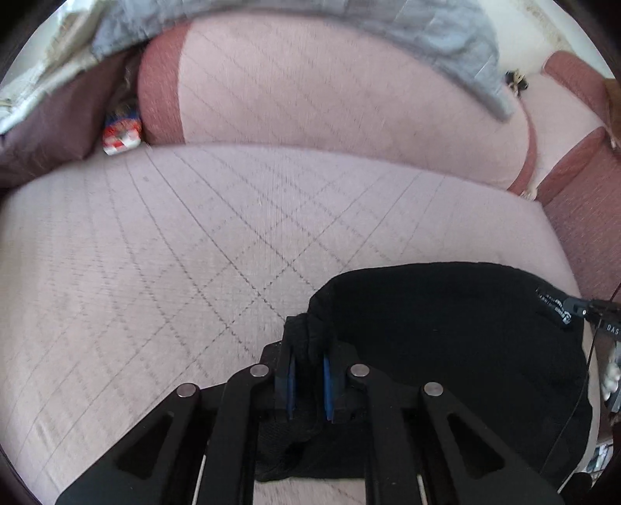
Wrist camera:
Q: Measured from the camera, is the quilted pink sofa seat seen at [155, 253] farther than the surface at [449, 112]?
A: No.
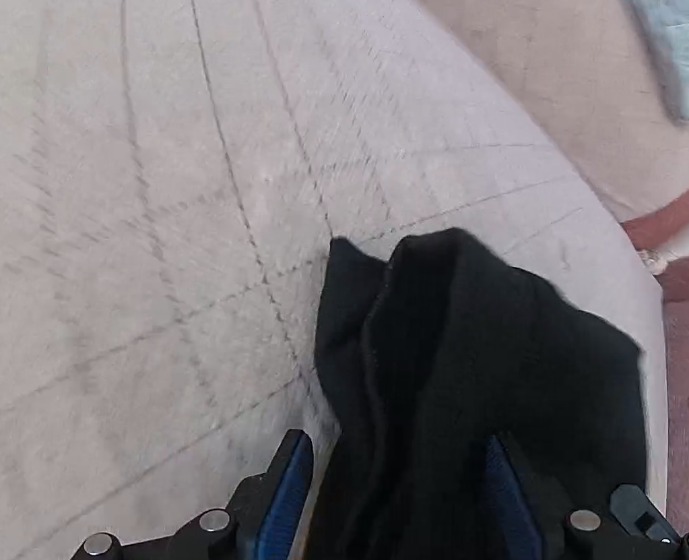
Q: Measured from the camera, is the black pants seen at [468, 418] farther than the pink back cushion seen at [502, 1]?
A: No.
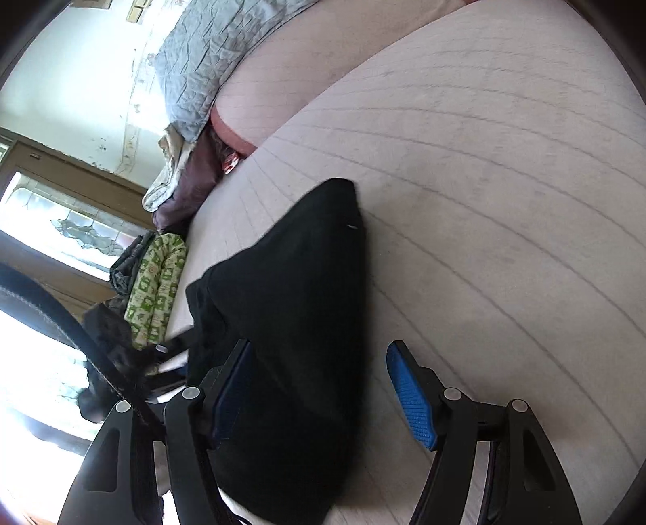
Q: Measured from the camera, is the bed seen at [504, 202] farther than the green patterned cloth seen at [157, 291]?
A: No.
